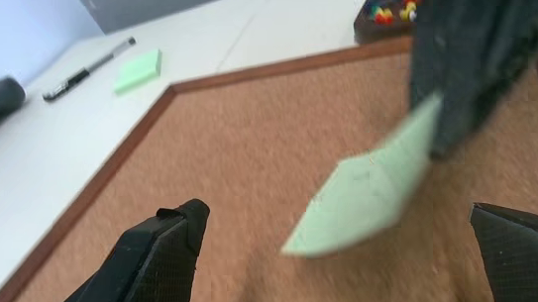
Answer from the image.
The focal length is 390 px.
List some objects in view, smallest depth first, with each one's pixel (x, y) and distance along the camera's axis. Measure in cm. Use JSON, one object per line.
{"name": "green sticky note pad", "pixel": [146, 67], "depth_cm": 43.3}
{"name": "black marker pen", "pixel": [68, 84], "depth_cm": 49.6}

